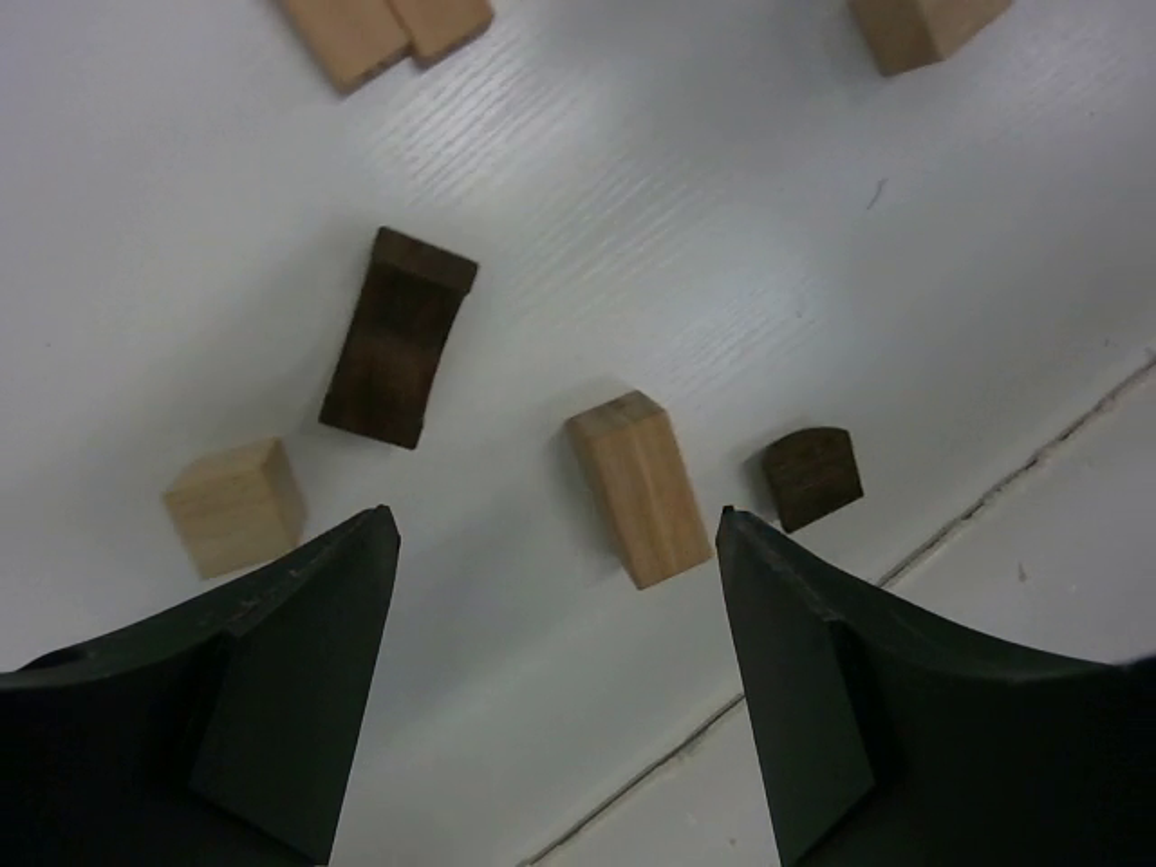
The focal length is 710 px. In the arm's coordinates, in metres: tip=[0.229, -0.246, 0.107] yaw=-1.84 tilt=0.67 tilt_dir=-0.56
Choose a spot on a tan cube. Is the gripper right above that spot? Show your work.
Tan cube: pixel (237, 508)
Spot straight below the gripper: (499, 420)
Gap right in the image ≈ -0.081 m
Gap up in the image ≈ -0.015 m
Image right, in the arm's axes = (cos(yaw), sin(yaw)) = (cos(-1.84), sin(-1.84)) = (-0.266, -0.964)
Image up, in the arm's axes = (-sin(yaw), cos(yaw)) = (0.964, -0.266)
Move = gap right * image right + gap up * image up = -0.081 * (-0.266, -0.964) + (-0.015) * (0.964, -0.266) = (0.007, 0.082) m
Goal = tip + move = (0.229, -0.246) + (0.007, 0.082) = (0.236, -0.164) m
Length of the move = sqrt(0.007^2 + 0.082^2) = 0.082 m
Lined up (within 0.02 m)? 0.082 >= 0.02, so no
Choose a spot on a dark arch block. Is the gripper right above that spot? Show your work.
Dark arch block: pixel (398, 338)
Spot straight below the gripper: (499, 420)
Gap right in the image ≈ -0.033 m
Gap up in the image ≈ 0.031 m
Image right, in the arm's axes = (cos(yaw), sin(yaw)) = (cos(-1.84), sin(-1.84)) = (-0.266, -0.964)
Image up, in the arm's axes = (-sin(yaw), cos(yaw)) = (0.964, -0.266)
Move = gap right * image right + gap up * image up = -0.033 * (-0.266, -0.964) + 0.031 * (0.964, -0.266) = (0.039, 0.024) m
Goal = tip + move = (0.229, -0.246) + (0.039, 0.024) = (0.268, -0.222) m
Length of the move = sqrt(0.039^2 + 0.024^2) = 0.046 m
Lined up (within 0.02 m)? 0.046 >= 0.02, so no
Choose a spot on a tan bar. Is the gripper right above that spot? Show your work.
Tan bar: pixel (638, 486)
Spot straight below the gripper: (499, 420)
Gap right in the image ≈ 0.041 m
Gap up in the image ≈ -0.019 m
Image right, in the arm's axes = (cos(yaw), sin(yaw)) = (cos(-1.84), sin(-1.84)) = (-0.266, -0.964)
Image up, in the arm's axes = (-sin(yaw), cos(yaw)) = (0.964, -0.266)
Move = gap right * image right + gap up * image up = 0.041 * (-0.266, -0.964) + (-0.019) * (0.964, -0.266) = (-0.029, -0.034) m
Goal = tip + move = (0.229, -0.246) + (-0.029, -0.034) = (0.200, -0.280) m
Length of the move = sqrt((-0.029)^2 + (-0.034)^2) = 0.045 m
Lined up (within 0.02 m)? 0.045 >= 0.02, so no
